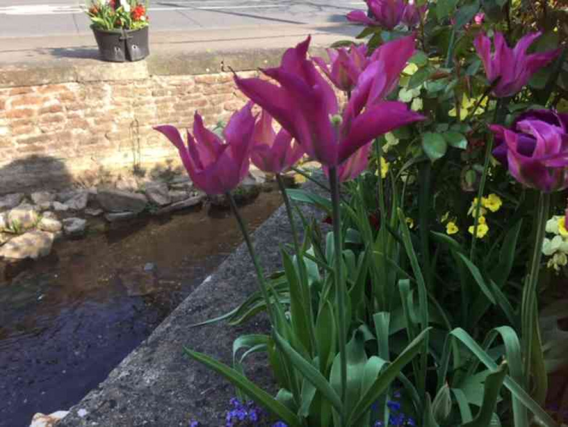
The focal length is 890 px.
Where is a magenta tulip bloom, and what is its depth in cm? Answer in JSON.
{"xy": [320, 110], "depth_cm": 63.5}
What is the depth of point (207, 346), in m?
0.891
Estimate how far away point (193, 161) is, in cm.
68.5
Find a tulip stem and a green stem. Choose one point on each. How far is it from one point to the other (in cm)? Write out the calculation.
Tulip stem: at (338, 276), depth: about 69.5 cm
Green stem: at (533, 283), depth: about 70.9 cm
Gap in the image plane: about 15.5 cm
Depth gap = 70.9 - 69.5 = 1.4 cm
Straight-line distance = sqrt(gap in the image plane^2 + depth gap^2) = sqrt(15.5^2 + 1.4^2) = 15.6 cm
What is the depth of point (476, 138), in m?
0.832
